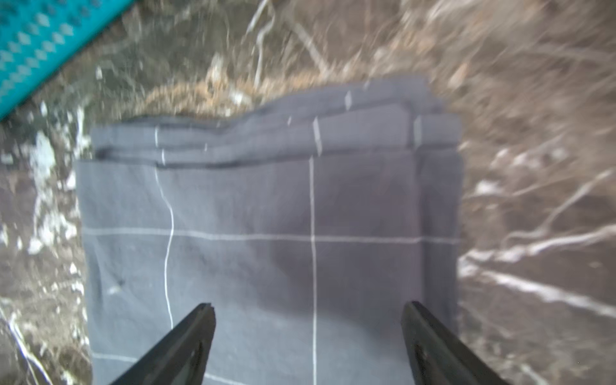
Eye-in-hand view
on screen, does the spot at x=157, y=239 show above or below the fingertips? above
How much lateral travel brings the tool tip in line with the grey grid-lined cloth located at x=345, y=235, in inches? 0.9 to the right
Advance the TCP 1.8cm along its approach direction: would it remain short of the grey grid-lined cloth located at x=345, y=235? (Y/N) Y
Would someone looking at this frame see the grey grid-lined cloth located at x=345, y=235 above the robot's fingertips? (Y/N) Y
